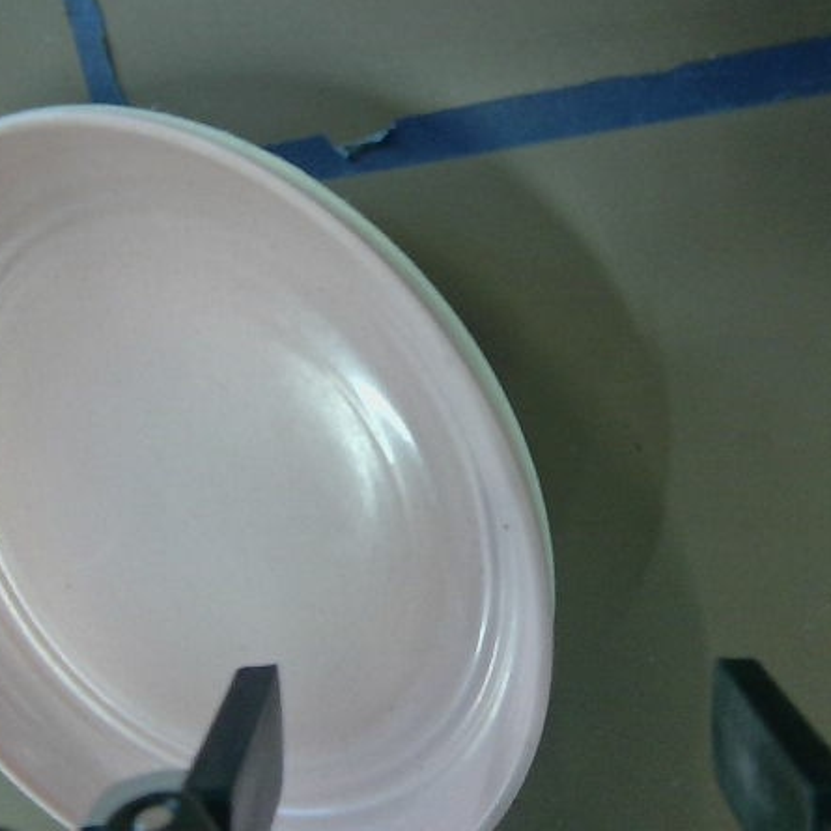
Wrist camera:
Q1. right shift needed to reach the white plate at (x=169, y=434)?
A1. No.

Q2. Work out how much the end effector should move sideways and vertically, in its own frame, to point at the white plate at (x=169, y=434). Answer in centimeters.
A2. 8.0 centimeters left and 3.7 centimeters up.

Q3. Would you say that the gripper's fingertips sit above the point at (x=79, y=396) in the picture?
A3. No.

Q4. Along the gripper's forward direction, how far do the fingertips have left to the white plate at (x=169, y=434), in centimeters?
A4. Roughly 6.9 centimeters.

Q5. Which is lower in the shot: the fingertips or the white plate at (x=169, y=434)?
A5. The fingertips.

